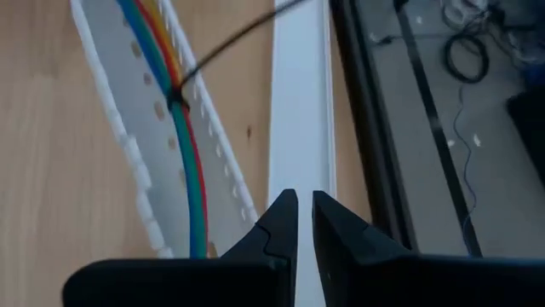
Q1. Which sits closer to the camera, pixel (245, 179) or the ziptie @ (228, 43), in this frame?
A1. pixel (245, 179)

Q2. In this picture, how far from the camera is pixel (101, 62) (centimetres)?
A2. 19.2 cm

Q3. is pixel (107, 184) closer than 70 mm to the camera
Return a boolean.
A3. false

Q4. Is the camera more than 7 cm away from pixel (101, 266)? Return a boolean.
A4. false

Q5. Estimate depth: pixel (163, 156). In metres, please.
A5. 0.185 m

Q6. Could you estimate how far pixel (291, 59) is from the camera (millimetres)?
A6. 238 mm

